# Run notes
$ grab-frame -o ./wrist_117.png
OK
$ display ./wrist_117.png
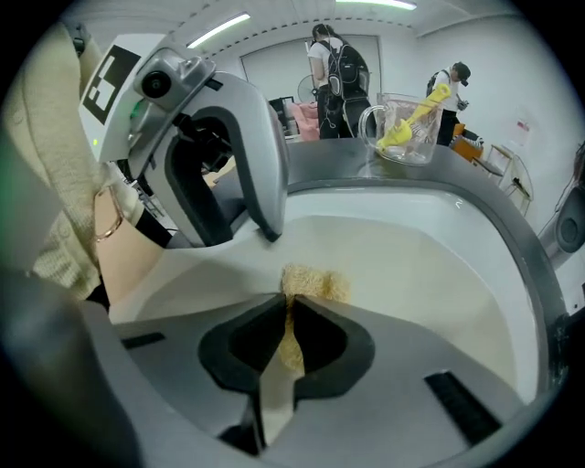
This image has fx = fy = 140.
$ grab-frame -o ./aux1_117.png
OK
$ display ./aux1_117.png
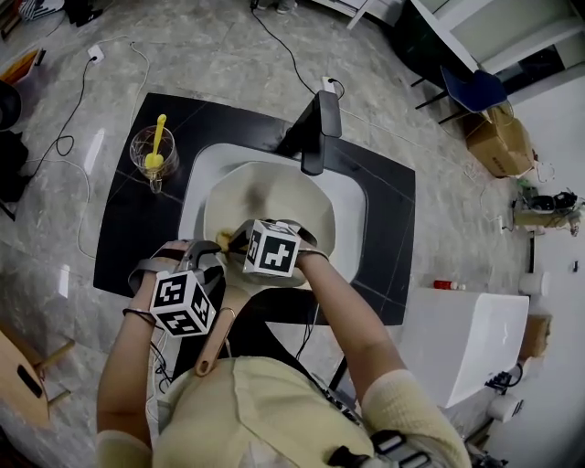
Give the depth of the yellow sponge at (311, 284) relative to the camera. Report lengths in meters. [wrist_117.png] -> The camera is 0.118 meters from the yellow sponge at (311, 284).
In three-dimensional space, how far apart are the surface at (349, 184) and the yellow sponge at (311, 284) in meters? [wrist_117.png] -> ~0.114 meters
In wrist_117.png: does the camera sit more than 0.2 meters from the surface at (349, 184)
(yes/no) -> no
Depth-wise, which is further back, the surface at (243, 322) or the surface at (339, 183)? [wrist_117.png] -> The surface at (339, 183) is the more distant one.
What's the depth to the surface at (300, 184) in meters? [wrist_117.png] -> It's roughly 0.152 meters from the lens.
